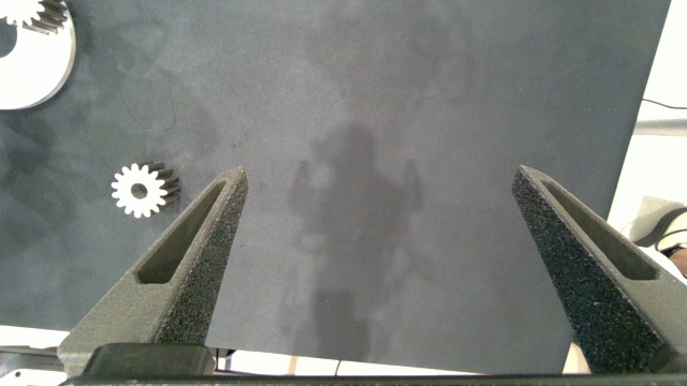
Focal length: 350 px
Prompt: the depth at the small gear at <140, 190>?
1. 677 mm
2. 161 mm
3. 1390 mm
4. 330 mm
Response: 4. 330 mm

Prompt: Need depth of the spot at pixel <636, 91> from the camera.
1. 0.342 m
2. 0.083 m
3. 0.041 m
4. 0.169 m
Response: 1. 0.342 m

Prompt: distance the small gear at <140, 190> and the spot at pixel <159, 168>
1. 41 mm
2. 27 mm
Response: 2. 27 mm

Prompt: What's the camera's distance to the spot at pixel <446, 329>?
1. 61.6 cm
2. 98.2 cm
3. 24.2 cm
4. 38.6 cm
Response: 4. 38.6 cm

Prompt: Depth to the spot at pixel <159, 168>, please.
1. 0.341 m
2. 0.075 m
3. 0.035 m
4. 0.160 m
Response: 1. 0.341 m

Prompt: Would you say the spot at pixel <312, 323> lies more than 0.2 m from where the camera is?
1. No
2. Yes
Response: 2. Yes

